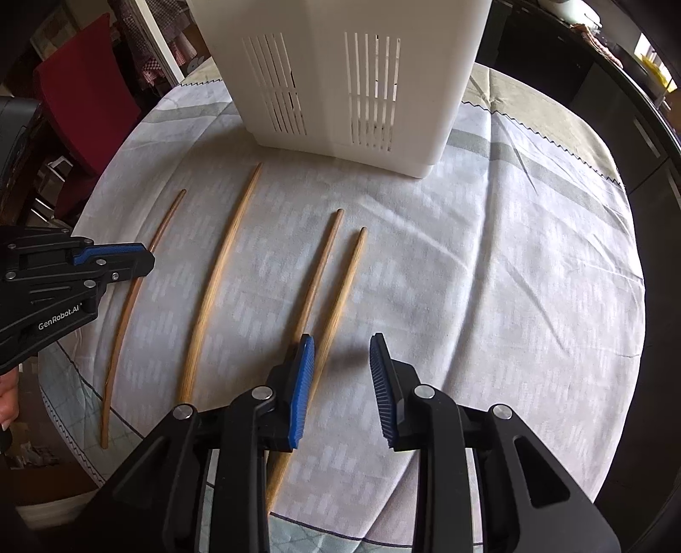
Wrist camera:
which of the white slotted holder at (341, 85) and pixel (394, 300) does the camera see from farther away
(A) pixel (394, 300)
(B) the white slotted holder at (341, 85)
A
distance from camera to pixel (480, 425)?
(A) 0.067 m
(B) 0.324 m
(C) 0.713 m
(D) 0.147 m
A
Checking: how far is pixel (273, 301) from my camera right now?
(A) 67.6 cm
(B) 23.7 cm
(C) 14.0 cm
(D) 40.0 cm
C
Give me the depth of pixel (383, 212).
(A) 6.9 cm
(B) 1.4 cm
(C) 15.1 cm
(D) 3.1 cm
C
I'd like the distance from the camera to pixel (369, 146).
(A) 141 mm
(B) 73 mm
A
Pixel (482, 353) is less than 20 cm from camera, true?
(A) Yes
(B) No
A
